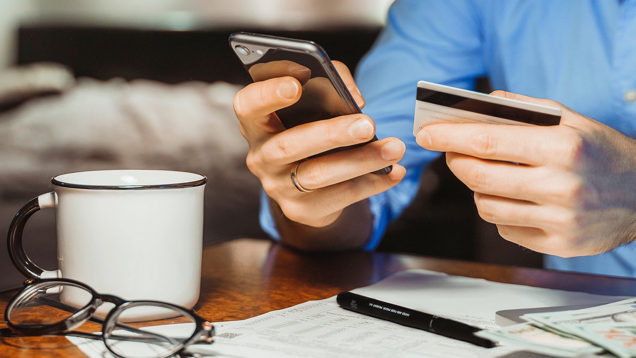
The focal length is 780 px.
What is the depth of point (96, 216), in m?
0.450
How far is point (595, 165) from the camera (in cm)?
47.9
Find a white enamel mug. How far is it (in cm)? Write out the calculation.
Position in the image: (122, 235)
Opposite edges: (9, 227), (202, 238)
Size in pixels = √((202 - 9)² + (238 - 227)²) = 193 px
Real size ≈ 11.4 cm
Depth = focal length × real size / size in pixels = 780 × 11.4 / 193 = 46.1 cm
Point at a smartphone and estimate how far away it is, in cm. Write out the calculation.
Position in the image: (311, 79)
Opposite edges: (235, 32), (392, 167)
Size in pixels = √((392 - 235)² + (167 - 32)²) = 207 px
Real size ≈ 12.9 cm
Depth = focal length × real size / size in pixels = 780 × 12.9 / 207 = 48.6 cm
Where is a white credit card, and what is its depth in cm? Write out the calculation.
Position in the image: (475, 109)
Opposite edges: (415, 102), (560, 115)
Size in pixels = √((560 - 415)² + (115 - 102)²) = 146 px
Real size ≈ 8.4 cm
Depth = focal length × real size / size in pixels = 780 × 8.4 / 146 = 44.9 cm
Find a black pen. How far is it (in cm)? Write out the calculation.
Position in the image: (412, 318)
Opposite edges: (337, 297), (496, 344)
Size in pixels = √((496 - 337)² + (344 - 297)²) = 166 px
Real size ≈ 10.0 cm
Depth = focal length × real size / size in pixels = 780 × 10.0 / 166 = 47.0 cm
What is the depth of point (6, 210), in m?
0.621
